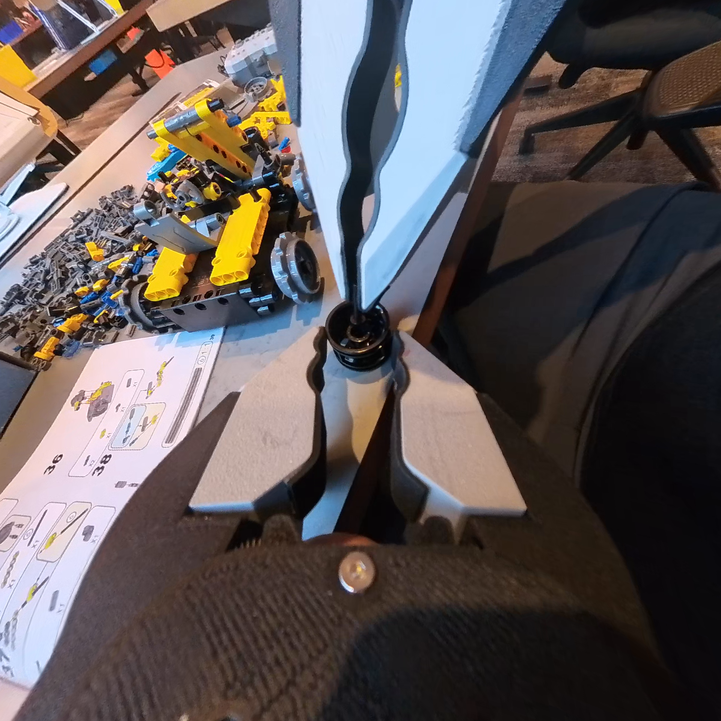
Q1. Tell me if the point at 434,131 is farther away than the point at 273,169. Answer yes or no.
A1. No

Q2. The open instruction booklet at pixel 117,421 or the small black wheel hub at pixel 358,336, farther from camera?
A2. The open instruction booklet

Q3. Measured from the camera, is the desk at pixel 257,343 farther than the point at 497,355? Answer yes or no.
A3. No

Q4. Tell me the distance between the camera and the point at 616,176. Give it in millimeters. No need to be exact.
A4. Approx. 957 millimeters

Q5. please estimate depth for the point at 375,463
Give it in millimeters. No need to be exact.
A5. Approx. 137 millimeters

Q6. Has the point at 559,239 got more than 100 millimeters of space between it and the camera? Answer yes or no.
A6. Yes

